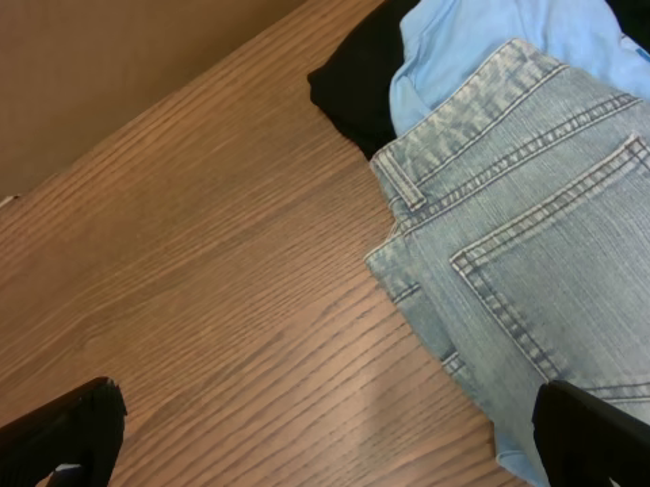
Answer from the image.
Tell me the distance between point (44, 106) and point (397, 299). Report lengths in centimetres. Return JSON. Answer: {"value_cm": 33}
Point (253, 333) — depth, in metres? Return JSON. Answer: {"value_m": 0.34}
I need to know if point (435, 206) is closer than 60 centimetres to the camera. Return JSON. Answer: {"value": true}
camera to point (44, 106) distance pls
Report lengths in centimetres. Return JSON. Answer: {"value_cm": 37}
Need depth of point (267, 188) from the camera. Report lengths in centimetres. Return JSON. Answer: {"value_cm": 37}
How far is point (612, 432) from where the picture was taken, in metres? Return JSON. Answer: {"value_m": 0.07}
